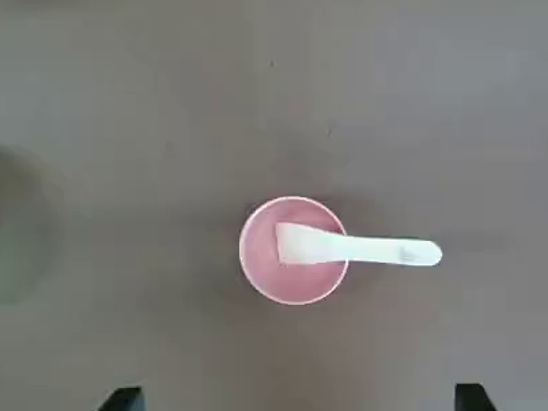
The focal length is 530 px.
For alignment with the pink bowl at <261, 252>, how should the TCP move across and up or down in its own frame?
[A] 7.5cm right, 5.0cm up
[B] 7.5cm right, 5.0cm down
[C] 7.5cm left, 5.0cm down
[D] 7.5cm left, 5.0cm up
C
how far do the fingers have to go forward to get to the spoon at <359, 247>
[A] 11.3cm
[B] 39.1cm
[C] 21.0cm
B
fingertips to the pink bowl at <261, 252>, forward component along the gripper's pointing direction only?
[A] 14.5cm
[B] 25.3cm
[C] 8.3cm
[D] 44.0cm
D
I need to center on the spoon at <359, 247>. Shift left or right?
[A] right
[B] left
A
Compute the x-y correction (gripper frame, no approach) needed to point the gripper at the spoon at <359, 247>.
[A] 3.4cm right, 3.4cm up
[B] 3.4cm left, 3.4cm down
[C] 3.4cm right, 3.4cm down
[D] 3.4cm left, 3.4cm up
C
